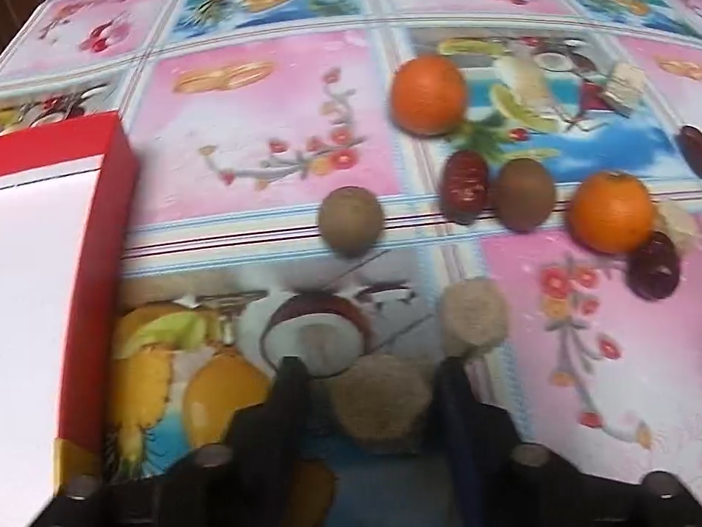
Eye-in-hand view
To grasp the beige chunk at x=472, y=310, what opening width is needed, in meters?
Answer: Probably around 0.020 meters.
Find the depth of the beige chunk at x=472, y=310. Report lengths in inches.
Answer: 5.0 inches, roughly.
